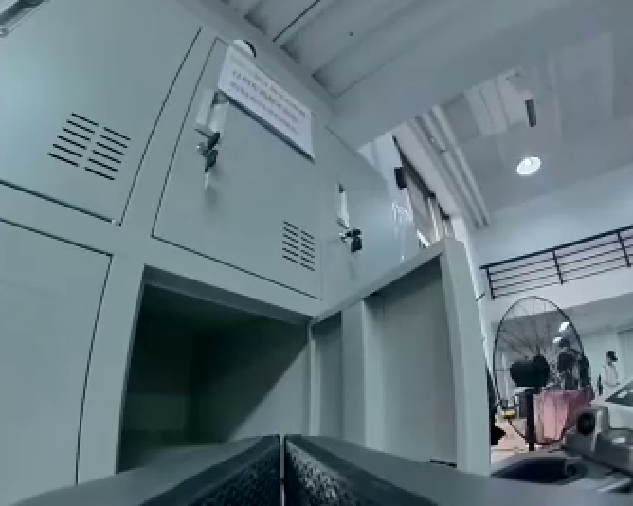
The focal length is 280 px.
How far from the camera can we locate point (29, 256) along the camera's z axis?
15.8cm

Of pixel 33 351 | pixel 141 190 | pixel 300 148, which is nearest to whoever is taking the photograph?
pixel 33 351

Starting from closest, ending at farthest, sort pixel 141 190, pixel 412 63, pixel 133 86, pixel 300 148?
pixel 141 190 < pixel 133 86 < pixel 300 148 < pixel 412 63

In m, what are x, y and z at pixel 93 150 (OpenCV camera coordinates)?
(-0.209, -0.108, 0.227)

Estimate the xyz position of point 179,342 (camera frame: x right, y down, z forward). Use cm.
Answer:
(-32.2, 20.5, 60.2)

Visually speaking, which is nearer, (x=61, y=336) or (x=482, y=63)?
(x=61, y=336)

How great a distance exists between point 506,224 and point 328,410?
23.758 ft

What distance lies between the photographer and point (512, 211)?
6118mm

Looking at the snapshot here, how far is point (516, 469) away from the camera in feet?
0.546

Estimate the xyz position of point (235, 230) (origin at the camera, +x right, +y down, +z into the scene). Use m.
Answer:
(-0.096, -0.029, 0.338)

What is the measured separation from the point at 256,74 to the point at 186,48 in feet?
0.484

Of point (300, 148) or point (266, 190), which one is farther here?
point (300, 148)

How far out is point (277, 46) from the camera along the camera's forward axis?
1.425 meters

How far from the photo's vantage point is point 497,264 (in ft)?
19.537

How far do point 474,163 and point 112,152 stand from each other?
20.187ft

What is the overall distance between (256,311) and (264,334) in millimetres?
154

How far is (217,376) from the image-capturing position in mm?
533

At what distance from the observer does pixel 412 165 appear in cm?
483.9

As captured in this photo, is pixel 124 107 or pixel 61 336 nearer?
pixel 61 336

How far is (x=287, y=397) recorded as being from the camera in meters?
0.404

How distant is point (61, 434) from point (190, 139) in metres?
0.336

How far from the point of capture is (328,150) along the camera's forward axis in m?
0.613

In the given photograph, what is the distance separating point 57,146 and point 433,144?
5.343 meters
